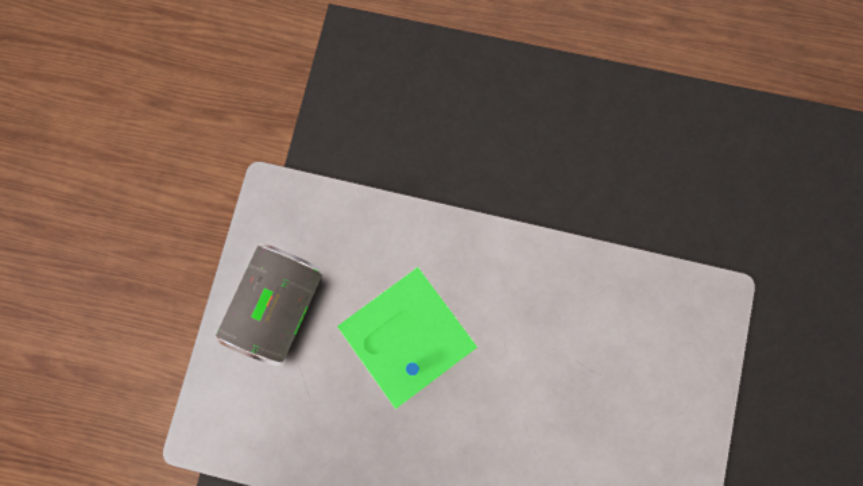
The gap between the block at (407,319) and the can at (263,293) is 3.6 centimeters.
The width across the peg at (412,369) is 1.3 centimeters.
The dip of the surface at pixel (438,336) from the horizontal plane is 0°.
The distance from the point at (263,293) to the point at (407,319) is 15.3 centimeters.
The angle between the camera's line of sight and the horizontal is 80°.
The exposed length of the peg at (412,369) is 1.4 centimeters.
